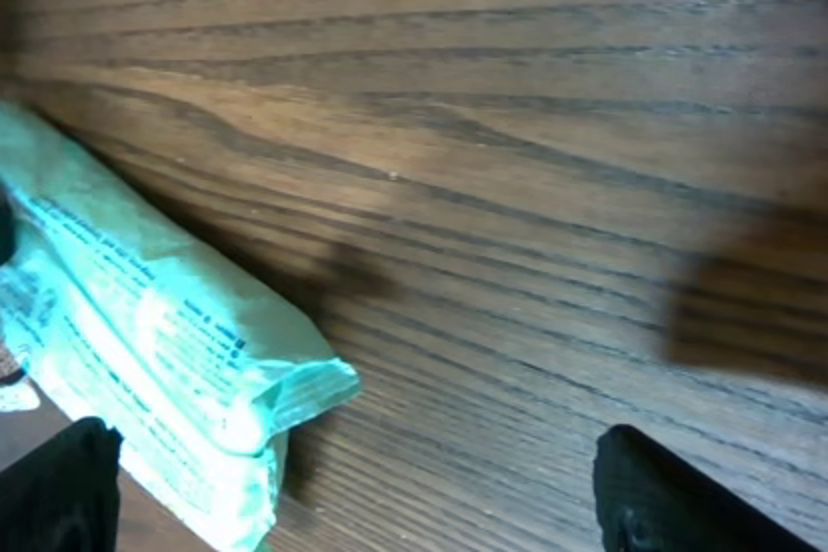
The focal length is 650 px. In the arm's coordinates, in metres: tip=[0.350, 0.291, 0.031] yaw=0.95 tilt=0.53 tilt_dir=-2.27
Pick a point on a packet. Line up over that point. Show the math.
Packet: at (161, 343)
Where the gripper would land: (475, 334)
Gap right in the picture ≈ -0.060 m
Gap up in the picture ≈ -0.009 m
Picture right, in the arm's axes = (cos(yaw), sin(yaw)) = (cos(0.95), sin(0.95)) = (0.582, 0.813)
Picture up, in the arm's axes = (-sin(yaw), cos(yaw)) = (-0.813, 0.582)
Move = gap right * picture right + gap up * picture up = -0.060 * (0.582, 0.813) + (-0.009) * (-0.813, 0.582) = (-0.028, -0.054) m
New position = tip + move = (0.350, 0.291) + (-0.028, -0.054) = (0.322, 0.237) m
Length of the move = sqrt((-0.028)^2 + (-0.054)^2) = 0.061 m
Lined up already (within 0.02 m)? 0.061 >= 0.02, so no
